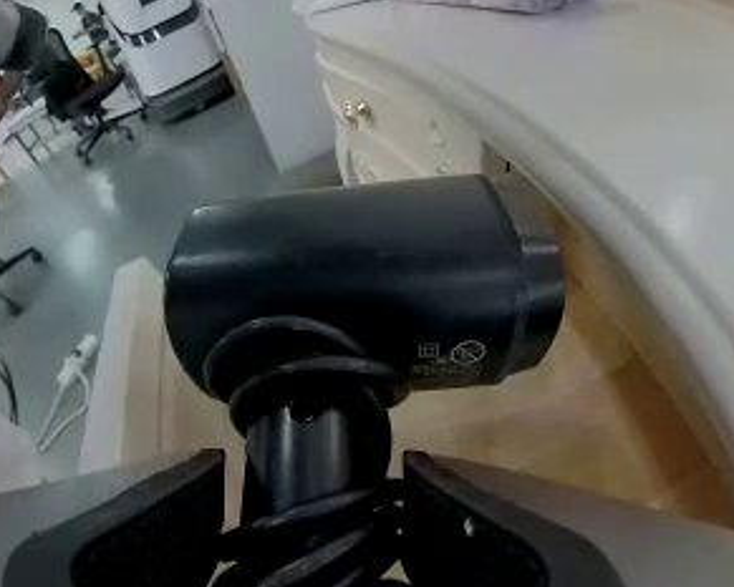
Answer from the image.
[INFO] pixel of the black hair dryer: [359, 285]
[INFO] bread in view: 0
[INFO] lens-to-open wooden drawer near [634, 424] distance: 194 millimeters
